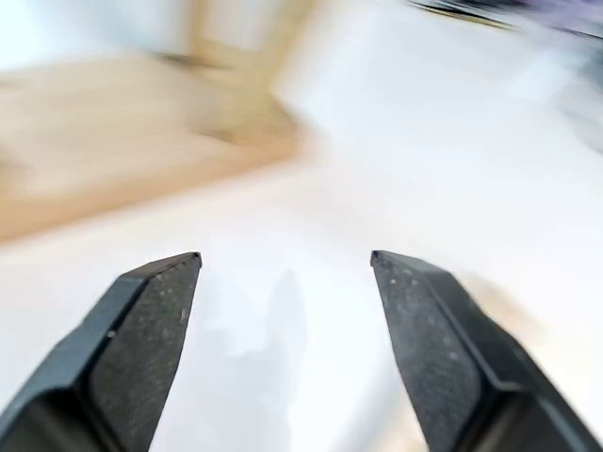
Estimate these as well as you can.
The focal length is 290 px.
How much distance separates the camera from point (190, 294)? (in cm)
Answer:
Somewhere near 9.5 centimetres.
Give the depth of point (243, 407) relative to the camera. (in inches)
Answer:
4.7 inches from the camera.
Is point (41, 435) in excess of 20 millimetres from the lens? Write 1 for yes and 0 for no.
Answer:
1
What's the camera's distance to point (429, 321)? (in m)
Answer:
Estimated at 0.066 metres.
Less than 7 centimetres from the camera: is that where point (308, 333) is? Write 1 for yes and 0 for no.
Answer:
0
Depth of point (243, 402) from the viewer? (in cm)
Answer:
Its depth is about 12.1 centimetres.
